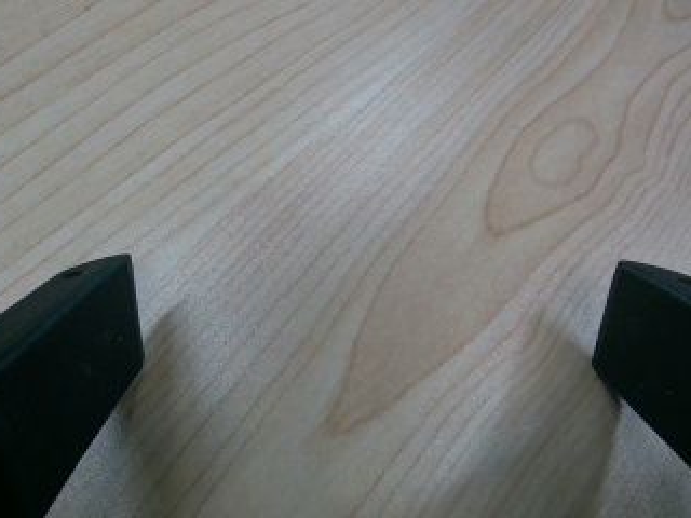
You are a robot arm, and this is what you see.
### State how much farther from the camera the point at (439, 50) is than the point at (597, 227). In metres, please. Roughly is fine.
0.02 meters

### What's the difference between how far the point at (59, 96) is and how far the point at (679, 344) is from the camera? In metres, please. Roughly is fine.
0.05 meters

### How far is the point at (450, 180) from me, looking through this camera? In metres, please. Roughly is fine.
0.12 meters

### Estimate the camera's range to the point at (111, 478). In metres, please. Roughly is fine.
0.09 meters

